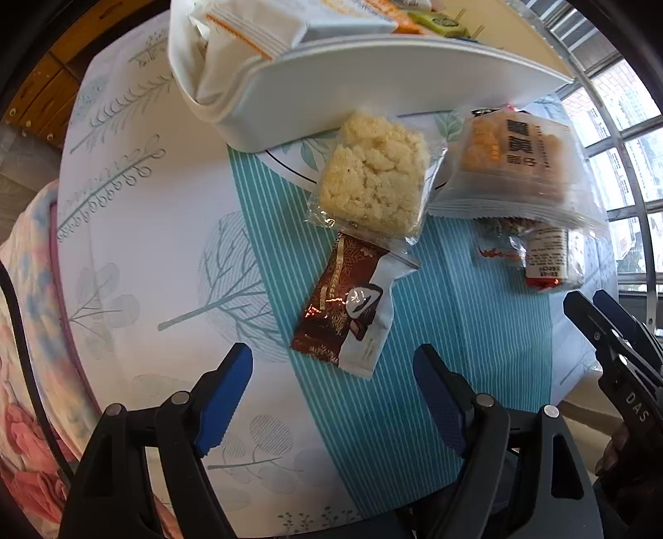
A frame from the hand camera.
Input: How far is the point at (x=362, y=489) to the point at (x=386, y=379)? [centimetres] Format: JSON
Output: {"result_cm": 10.7}
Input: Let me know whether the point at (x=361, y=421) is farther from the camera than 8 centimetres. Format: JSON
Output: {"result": true}
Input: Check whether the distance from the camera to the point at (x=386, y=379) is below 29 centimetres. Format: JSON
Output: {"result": true}
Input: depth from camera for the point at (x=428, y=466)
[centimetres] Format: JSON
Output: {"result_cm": 16.4}
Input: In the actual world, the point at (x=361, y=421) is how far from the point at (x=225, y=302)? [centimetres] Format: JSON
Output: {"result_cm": 12.3}
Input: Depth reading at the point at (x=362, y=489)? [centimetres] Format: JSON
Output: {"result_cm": 15.8}
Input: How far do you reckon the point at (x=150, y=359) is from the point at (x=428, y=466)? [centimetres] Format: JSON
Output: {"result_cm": 23.9}
